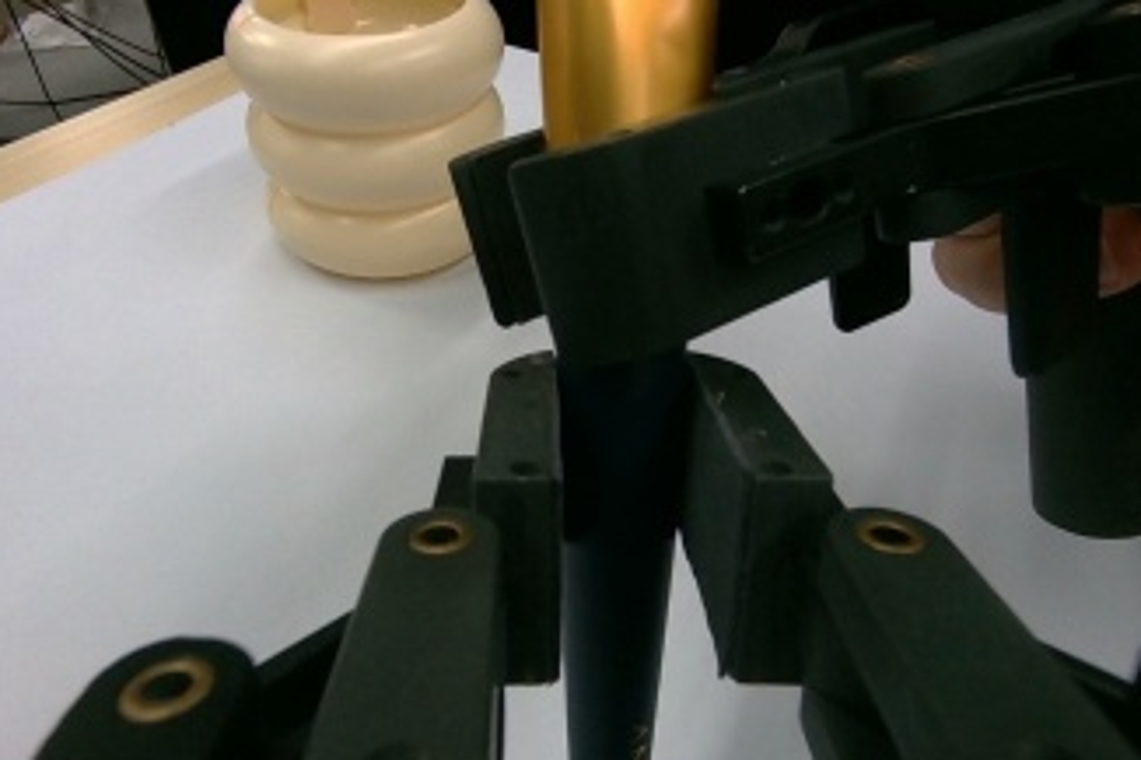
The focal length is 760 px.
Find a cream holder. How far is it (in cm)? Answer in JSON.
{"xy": [362, 40], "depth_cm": 26.2}
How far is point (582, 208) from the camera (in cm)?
6.8
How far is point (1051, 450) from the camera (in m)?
0.166
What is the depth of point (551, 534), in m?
0.071
